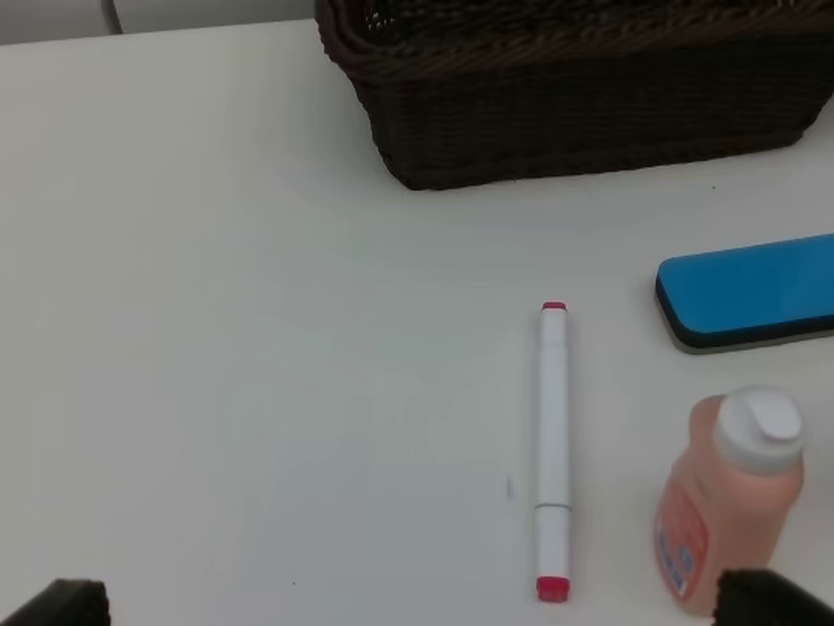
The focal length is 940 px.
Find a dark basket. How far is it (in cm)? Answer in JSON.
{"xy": [478, 92], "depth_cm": 45.7}
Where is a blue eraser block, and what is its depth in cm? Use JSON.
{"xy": [788, 290], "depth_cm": 45.5}
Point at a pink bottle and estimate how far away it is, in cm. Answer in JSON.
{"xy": [734, 487], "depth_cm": 30.4}
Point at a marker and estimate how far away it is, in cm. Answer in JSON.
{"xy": [554, 510], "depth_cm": 38.9}
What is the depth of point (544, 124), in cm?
48.8
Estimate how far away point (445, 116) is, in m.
0.471
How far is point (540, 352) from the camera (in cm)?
44.5
